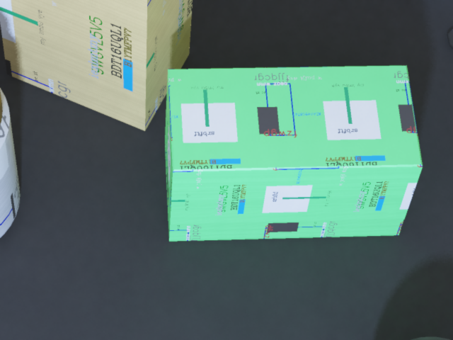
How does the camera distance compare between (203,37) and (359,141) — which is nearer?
(359,141)

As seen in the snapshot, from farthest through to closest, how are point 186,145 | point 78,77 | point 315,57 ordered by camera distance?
point 315,57 → point 78,77 → point 186,145

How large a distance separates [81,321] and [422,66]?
267mm

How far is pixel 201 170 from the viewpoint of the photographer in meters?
0.72

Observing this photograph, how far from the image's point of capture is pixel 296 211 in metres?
0.76

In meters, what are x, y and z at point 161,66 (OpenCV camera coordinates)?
(-0.038, -0.059, 0.796)

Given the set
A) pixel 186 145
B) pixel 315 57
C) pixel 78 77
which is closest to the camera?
pixel 186 145

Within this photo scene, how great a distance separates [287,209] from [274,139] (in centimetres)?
4.8

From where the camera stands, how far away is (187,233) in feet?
2.55

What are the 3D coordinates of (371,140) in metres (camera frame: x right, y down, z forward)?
(0.077, -0.016, 0.735)

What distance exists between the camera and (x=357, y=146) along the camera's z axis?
73.3cm

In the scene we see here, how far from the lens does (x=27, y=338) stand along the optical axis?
748 millimetres

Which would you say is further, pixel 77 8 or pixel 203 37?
pixel 203 37

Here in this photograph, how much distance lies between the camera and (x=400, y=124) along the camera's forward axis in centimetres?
74.1

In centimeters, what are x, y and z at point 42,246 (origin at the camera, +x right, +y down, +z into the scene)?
(-10.3, 4.3, 77.8)

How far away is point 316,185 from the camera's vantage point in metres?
0.74

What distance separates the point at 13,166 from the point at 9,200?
0.071ft

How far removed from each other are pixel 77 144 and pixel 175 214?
0.09 meters

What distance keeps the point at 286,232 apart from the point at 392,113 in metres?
0.09

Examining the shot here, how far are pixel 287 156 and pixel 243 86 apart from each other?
0.05 m

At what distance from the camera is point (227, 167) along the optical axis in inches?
28.38

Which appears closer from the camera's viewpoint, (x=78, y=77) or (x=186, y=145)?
(x=186, y=145)

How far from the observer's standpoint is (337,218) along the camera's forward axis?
2.534 ft
